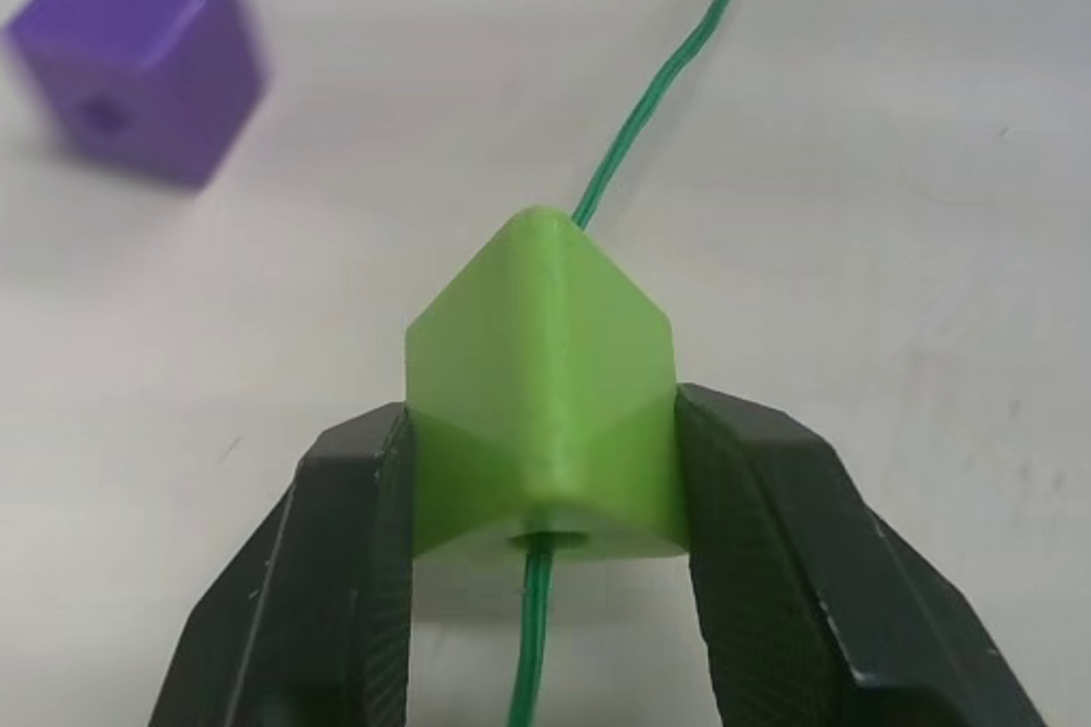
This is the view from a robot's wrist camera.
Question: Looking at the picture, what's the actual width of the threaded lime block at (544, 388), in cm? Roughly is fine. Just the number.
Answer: 3

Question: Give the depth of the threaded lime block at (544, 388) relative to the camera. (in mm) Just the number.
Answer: 79

